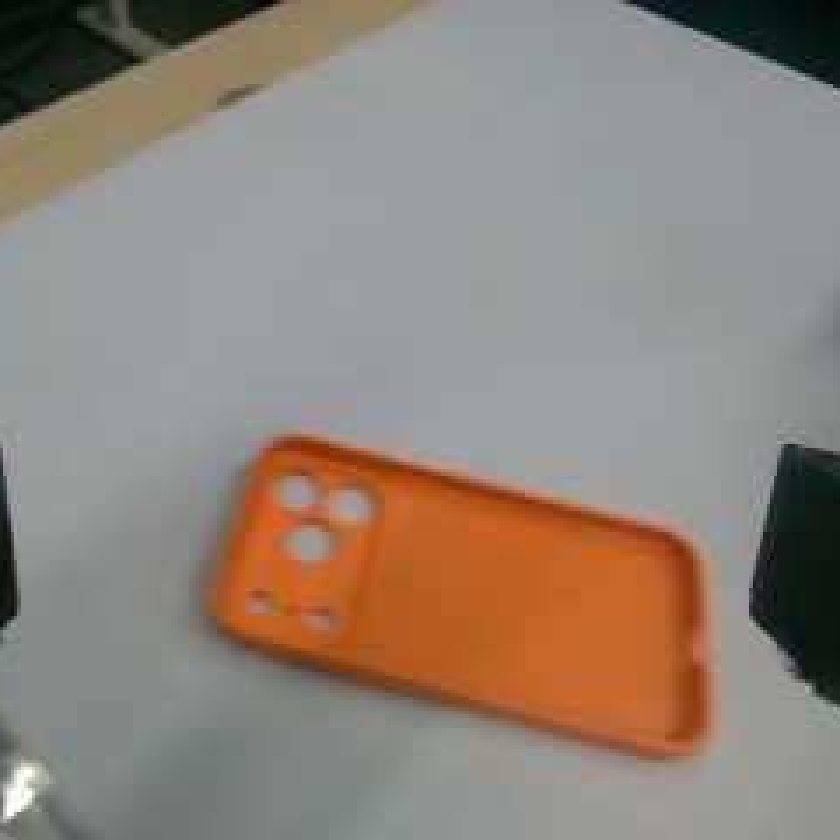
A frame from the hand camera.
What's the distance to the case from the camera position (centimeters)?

24.3 cm

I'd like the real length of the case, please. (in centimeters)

15.3 cm

